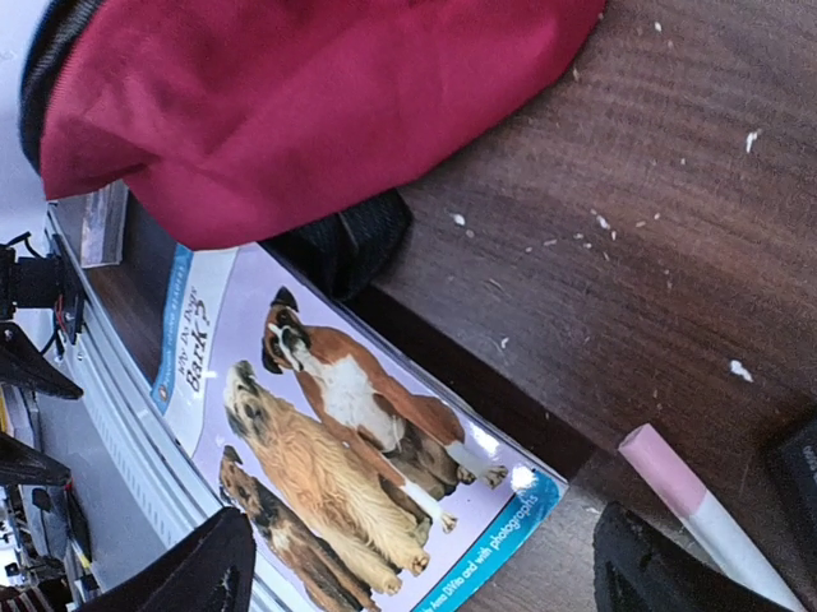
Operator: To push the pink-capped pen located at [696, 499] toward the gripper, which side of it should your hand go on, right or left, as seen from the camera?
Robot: right
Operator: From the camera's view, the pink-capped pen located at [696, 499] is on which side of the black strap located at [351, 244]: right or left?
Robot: right
